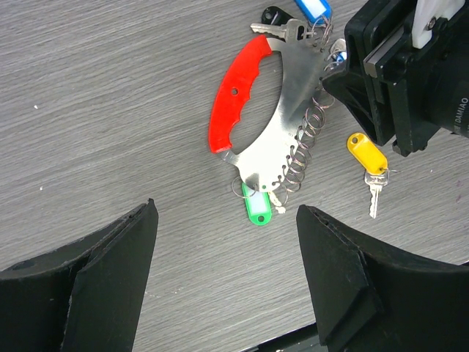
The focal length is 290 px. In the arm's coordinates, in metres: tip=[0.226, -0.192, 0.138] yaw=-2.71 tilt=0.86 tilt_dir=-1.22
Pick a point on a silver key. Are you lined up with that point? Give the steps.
Silver key: at (377, 181)
Where the gripper would land if lowered vertically: (218, 194)
Error right in the picture ≈ 0.158 m
Error up in the picture ≈ 0.012 m
Picture right, in the arm's axes = (cos(yaw), sin(yaw)) = (cos(-2.71), sin(-2.71)) = (-0.908, -0.418)
Picture up, in the arm's axes = (-sin(yaw), cos(yaw)) = (0.418, -0.908)
Move = error right * picture right + error up * picture up = 0.158 * (-0.908, -0.418) + 0.012 * (0.418, -0.908) = (-0.138, -0.077) m
Goal = tip + move = (0.226, -0.192) + (-0.138, -0.077) = (0.088, -0.269) m
Distance to move = sqrt((-0.138)^2 + (-0.077)^2) = 0.158 m
Lined up (within 0.02 m)? 0.158 >= 0.02, so no
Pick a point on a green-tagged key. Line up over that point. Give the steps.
Green-tagged key: at (258, 202)
Where the gripper would land if lowered vertically: (218, 194)
Error right in the picture ≈ 0.037 m
Error up in the picture ≈ -0.007 m
Picture right, in the arm's axes = (cos(yaw), sin(yaw)) = (cos(-2.71), sin(-2.71)) = (-0.908, -0.418)
Picture up, in the arm's axes = (-sin(yaw), cos(yaw)) = (0.418, -0.908)
Move = error right * picture right + error up * picture up = 0.037 * (-0.908, -0.418) + (-0.007) * (0.418, -0.908) = (-0.037, -0.009) m
Goal = tip + move = (0.226, -0.192) + (-0.037, -0.009) = (0.189, -0.201) m
Distance to move = sqrt((-0.037)^2 + (-0.009)^2) = 0.038 m
Lined up to begin with (within 0.02 m)? 0.038 >= 0.02, so no
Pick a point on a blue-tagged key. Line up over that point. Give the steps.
Blue-tagged key: at (316, 11)
Where the gripper would land if lowered vertically: (218, 194)
Error right in the picture ≈ 0.092 m
Error up in the picture ≈ 0.171 m
Picture right, in the arm's axes = (cos(yaw), sin(yaw)) = (cos(-2.71), sin(-2.71)) = (-0.908, -0.418)
Picture up, in the arm's axes = (-sin(yaw), cos(yaw)) = (0.418, -0.908)
Move = error right * picture right + error up * picture up = 0.092 * (-0.908, -0.418) + 0.171 * (0.418, -0.908) = (-0.012, -0.194) m
Goal = tip + move = (0.226, -0.192) + (-0.012, -0.194) = (0.214, -0.386) m
Distance to move = sqrt((-0.012)^2 + (-0.194)^2) = 0.194 m
Lined up to begin with (within 0.02 m)? 0.194 >= 0.02, so no
